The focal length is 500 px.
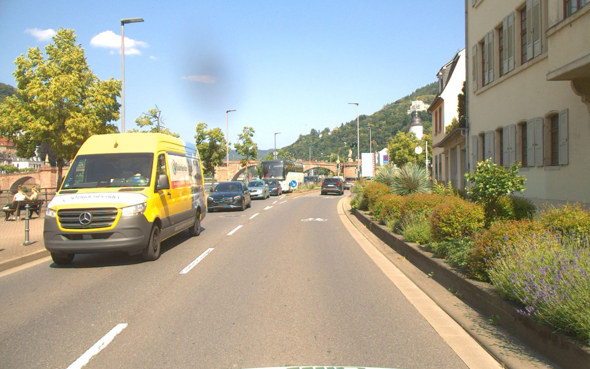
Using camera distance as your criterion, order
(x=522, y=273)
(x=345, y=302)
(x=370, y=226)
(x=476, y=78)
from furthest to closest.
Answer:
(x=476, y=78)
(x=370, y=226)
(x=345, y=302)
(x=522, y=273)

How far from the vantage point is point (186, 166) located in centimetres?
1323

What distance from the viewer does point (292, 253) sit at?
10.4m

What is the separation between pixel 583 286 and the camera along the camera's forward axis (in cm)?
389

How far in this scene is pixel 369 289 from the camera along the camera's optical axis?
6893 mm

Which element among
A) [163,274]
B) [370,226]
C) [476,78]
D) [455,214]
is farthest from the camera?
[476,78]

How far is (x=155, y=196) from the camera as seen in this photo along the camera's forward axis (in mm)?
10034

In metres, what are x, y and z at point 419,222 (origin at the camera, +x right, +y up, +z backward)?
(2.40, -0.70, -9.58)

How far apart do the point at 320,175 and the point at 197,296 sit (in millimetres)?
56496

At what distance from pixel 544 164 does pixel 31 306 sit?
47.0 feet

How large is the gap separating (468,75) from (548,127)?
841 centimetres

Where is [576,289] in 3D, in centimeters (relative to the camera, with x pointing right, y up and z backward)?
(217, -77, -384)

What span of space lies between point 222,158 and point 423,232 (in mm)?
38347

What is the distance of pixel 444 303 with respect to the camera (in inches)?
239

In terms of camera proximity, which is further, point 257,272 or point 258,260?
point 258,260

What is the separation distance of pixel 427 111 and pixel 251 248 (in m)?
35.6

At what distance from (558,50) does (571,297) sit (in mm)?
10324

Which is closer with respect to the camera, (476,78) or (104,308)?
(104,308)

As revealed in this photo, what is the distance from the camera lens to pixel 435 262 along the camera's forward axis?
7.48 metres

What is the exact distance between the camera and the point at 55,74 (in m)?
21.9

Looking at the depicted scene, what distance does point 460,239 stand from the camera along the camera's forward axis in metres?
7.60

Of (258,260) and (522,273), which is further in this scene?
(258,260)

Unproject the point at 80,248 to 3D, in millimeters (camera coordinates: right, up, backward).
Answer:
(-3945, -1131, -9238)
